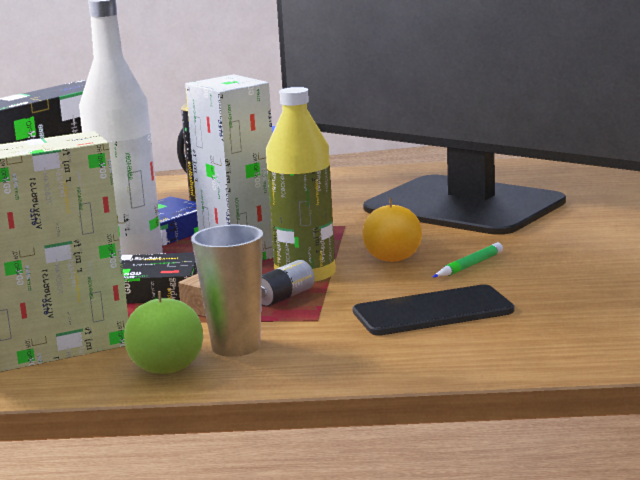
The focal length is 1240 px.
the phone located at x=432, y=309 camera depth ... 1.23 m
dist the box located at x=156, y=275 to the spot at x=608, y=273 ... 0.48 m
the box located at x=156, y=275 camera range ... 1.30 m
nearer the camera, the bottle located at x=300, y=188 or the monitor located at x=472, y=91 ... the bottle
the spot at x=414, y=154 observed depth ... 4.62 m
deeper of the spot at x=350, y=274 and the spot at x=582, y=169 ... the spot at x=582, y=169
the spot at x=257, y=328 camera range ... 1.17 m
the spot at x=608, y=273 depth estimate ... 1.32 m
